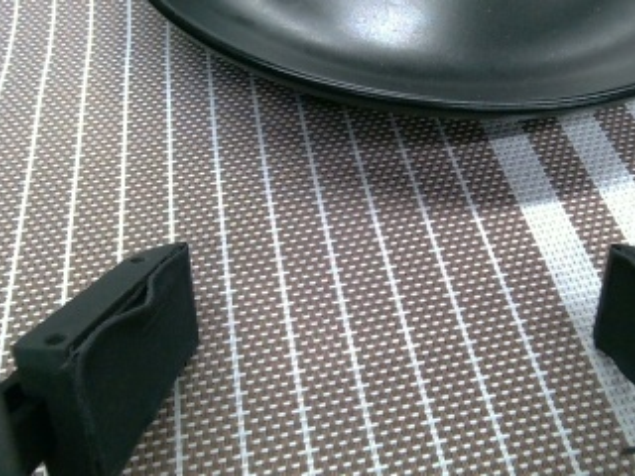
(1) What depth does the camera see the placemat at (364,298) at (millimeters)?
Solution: Close to 101 mm.
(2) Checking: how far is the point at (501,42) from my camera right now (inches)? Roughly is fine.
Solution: 5 in from the camera.
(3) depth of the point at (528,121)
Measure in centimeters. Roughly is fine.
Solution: It's roughly 12 cm from the lens.
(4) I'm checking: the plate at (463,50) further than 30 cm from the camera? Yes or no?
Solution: No
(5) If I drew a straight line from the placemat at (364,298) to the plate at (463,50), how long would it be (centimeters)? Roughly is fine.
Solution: Around 8 cm.
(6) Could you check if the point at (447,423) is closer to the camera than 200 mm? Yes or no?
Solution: Yes
